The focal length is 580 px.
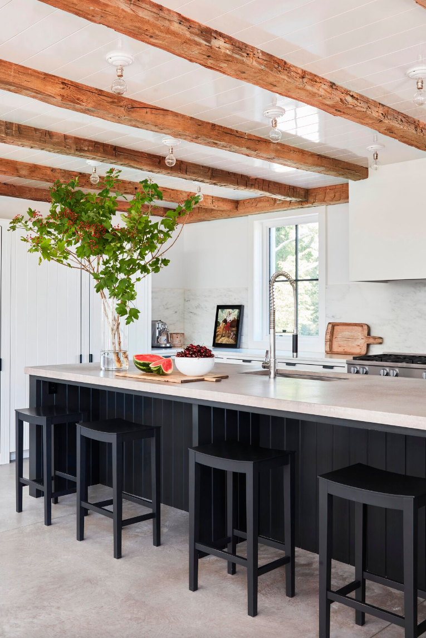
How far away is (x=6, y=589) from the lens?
2697mm

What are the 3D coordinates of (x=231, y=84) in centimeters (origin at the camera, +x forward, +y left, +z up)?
(338, -11, 136)

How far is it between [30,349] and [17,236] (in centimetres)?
103

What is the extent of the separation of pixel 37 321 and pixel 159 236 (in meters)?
2.25

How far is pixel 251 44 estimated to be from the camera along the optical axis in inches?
113

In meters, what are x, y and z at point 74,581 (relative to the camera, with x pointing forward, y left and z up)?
(2.79, 0.66, -1.26)

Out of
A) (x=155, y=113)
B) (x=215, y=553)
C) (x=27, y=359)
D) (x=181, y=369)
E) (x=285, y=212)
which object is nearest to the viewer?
(x=215, y=553)

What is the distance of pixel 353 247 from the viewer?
17.3ft

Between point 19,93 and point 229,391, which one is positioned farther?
point 19,93

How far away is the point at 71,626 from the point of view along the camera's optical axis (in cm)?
237

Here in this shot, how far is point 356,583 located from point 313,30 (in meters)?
2.47

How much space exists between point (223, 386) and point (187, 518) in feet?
4.01

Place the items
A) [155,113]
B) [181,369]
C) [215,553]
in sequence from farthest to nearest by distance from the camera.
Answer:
[155,113] → [181,369] → [215,553]

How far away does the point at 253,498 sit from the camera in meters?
2.41

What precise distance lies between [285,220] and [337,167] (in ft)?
5.65

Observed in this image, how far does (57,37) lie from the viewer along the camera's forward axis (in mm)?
2830

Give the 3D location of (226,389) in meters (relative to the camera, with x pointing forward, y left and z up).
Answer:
(2.77, -0.06, -0.34)

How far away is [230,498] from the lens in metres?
2.89

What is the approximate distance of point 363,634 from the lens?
232 centimetres

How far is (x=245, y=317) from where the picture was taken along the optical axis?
6.93 meters

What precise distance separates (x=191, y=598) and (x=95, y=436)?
1005 mm

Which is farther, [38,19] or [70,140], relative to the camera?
[70,140]

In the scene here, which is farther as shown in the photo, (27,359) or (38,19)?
(27,359)
